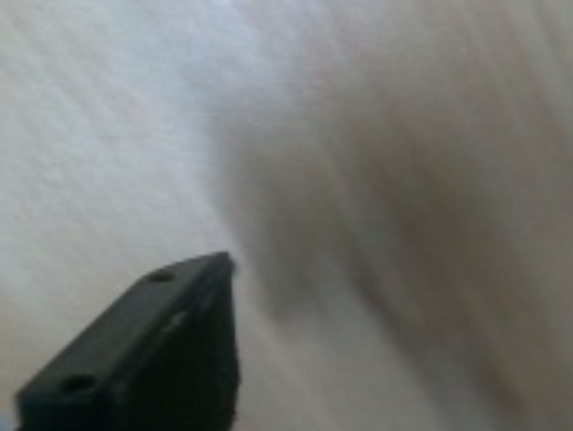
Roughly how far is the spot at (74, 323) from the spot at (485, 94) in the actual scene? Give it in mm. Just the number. 79
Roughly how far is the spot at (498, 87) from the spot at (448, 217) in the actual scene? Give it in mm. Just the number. 21
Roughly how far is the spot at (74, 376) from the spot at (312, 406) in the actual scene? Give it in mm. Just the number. 63
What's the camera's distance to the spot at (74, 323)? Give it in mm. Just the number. 130
